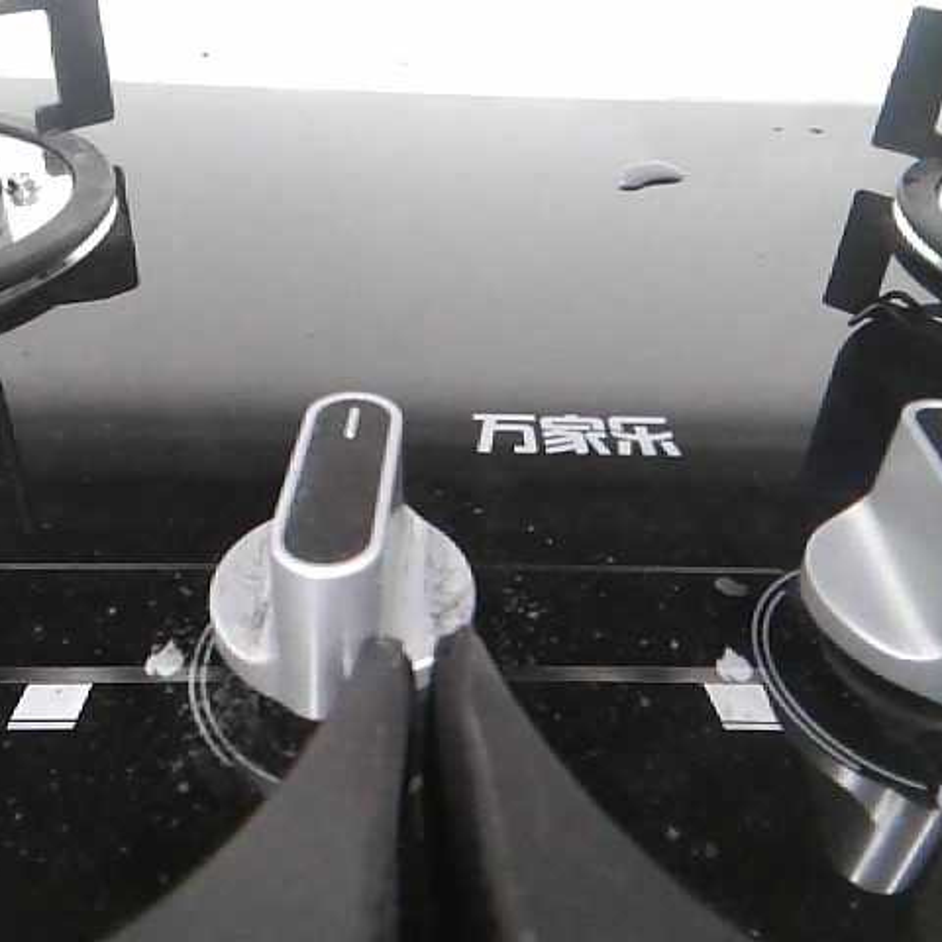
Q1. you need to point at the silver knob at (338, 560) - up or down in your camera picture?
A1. up

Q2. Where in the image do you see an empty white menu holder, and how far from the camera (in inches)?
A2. no empty white menu holder in this image

